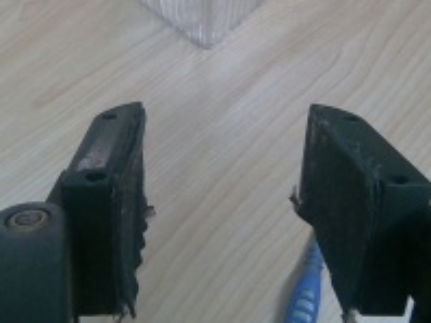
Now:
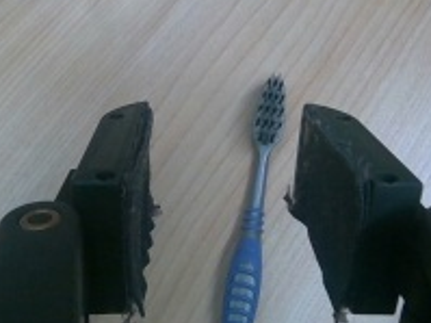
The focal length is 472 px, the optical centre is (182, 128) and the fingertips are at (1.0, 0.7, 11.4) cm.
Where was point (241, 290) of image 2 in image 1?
[300, 314]
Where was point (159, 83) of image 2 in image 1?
[244, 135]
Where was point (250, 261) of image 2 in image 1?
[311, 289]
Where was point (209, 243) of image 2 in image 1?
[274, 273]
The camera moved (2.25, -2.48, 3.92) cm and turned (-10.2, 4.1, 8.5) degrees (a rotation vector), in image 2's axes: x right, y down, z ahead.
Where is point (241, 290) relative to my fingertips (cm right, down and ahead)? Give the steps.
In image 1: (300, 314)
Lens distortion: small
Without the rotation = (300, 314) rotated by (10.2, -4.1, -8.5) degrees = (278, 205)
Parallax in y = 205 − 290 = -85 px
Pixels from centre = 205 − 128 = 77 px
Depth = (focal length × move down − pixels from centre × move ahead) ÷ parallax = (472 × (-2.48) − 77 × 3.92) ÷ (-85) = (-1170.56 − 301.84) ÷ (-85) = -1472.4 ÷ (-85) = 17.3 cm
Right of the camera = (x − centre x) × depth ÷ focal length = (241 − 182) × 17.3 ÷ 472 = 2.2 cm
Down from the camera = (y − centre y) × depth ÷ focal length = (290 − 128) × 17.3 ÷ 472 = 5.9 cm
From the fingertips = (right, down, depth) − fingertips = (2.2, 5.9, 17.3) − (1.0, 0.7, 11.4) = (1.2, 5.2, 5.9) cm
If I closed now, would that point be between the fingertips? no
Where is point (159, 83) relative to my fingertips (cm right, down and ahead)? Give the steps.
In image 1: (244, 135)
Lens distortion: small
Without the rotation = (244, 135) rotated by (10.2, -4.1, -8.5) degrees = (205, 44)
Parallax in x = 205 − 159 = 46 px
Pixels from centre = 205 − 182 = 23 px
Depth = (focal length × move right − pixels from centre × move ahead) ÷ parallax = (472 × 2.25 − 23 × 3.92) ÷ 46 = (1062 − 90.16) ÷ 46 = 971.84 ÷ 46 = 21.1 cm
Right of the camera = (x − centre x) × depth ÷ focal length = (159 − 182) × 21.1 ÷ 472 = -1.0 cm
Down from the camera = (y − centre y) × depth ÷ focal length = (83 − 128) × 21.1 ÷ 472 = -2.0 cm
From the fingertips = (right, down, depth) − fingertips = (-1.0, -2.0, 21.1) − (1.0, 0.7, 11.4) = (-2.0, -2.7, 9.7) cm
If I closed now, would that point be between the fingertips? no
